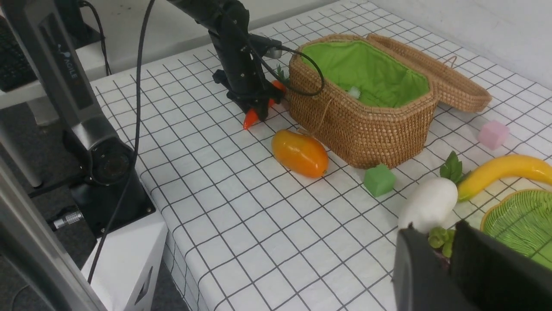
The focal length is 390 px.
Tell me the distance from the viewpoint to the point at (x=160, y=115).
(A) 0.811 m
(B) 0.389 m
(A) 0.811 m
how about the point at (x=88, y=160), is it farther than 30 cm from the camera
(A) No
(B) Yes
(B) Yes
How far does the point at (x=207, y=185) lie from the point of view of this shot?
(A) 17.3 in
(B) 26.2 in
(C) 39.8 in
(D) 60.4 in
(B) 26.2 in
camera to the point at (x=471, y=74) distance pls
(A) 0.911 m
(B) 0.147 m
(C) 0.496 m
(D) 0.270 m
(A) 0.911 m
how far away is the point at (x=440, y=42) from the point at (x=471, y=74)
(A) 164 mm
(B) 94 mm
(A) 164 mm
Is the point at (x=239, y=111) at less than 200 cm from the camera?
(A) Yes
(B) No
(A) Yes
